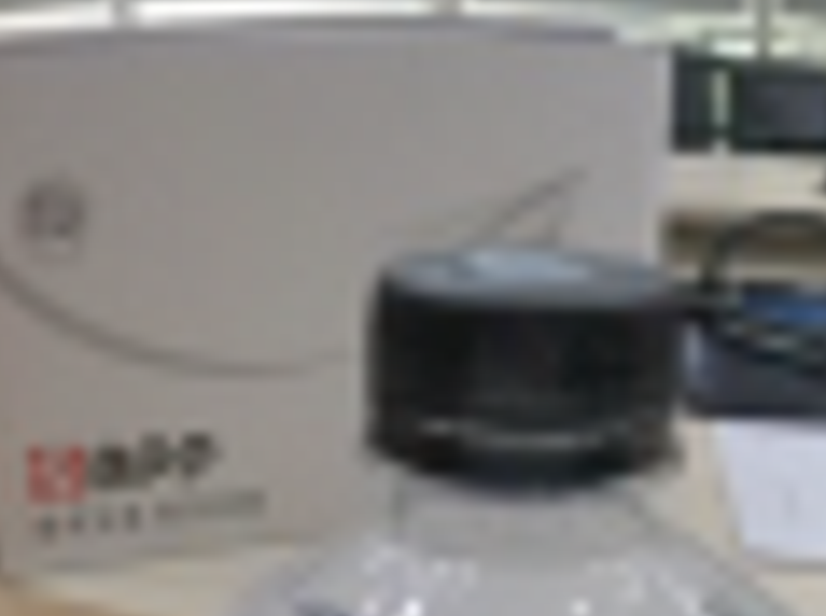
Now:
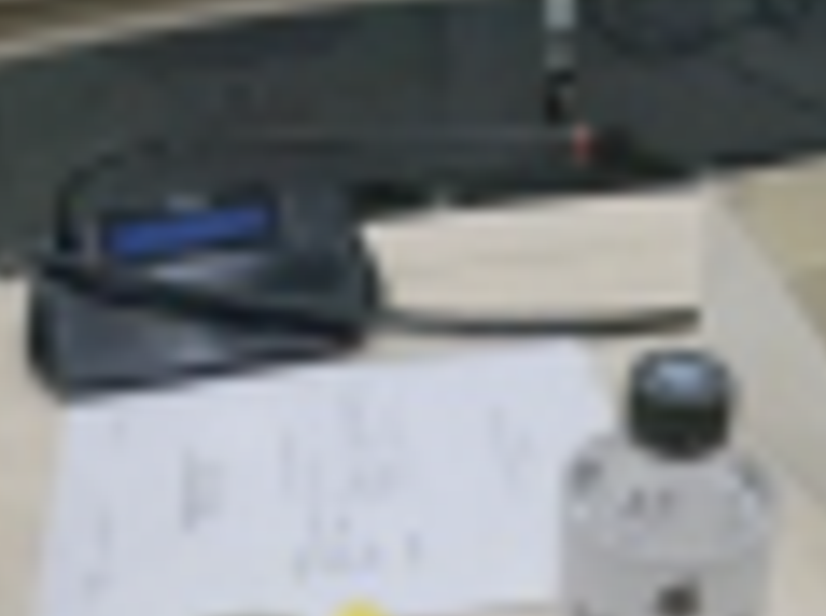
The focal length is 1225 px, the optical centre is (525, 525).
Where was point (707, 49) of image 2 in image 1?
out of view
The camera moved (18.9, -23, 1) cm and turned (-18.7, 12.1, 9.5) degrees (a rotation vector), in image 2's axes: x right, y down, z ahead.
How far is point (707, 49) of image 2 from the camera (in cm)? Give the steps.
Match in image 1: out of view, so can't triangulate
Depth: about 225.2 cm
